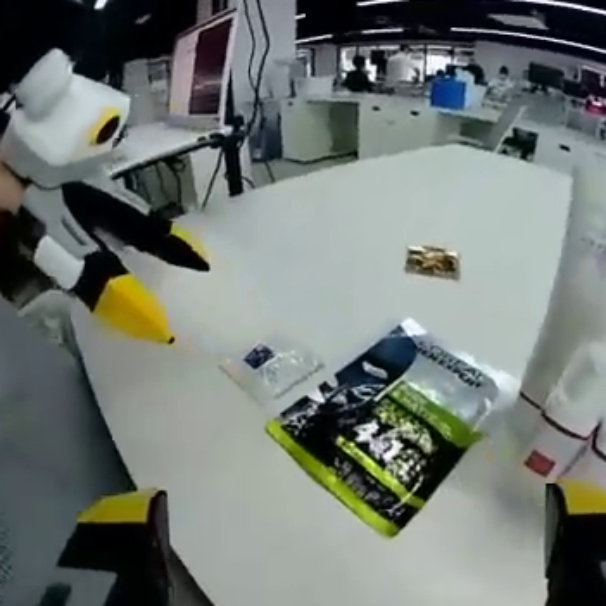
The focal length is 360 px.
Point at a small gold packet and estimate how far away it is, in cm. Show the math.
Pixel: (427, 261)
Edge pixels: (407, 258), (458, 264)
Span in pixels = √((458 - 407)² + (264 - 258)²) = 51 px
True span ≈ 6.3 cm
Distance from the camera = focal length · true span / span in pixels = 360 · 6.3 / 51 = 44.5 cm
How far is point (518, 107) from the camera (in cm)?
171.2
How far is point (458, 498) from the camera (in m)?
0.200
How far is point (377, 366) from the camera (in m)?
0.286
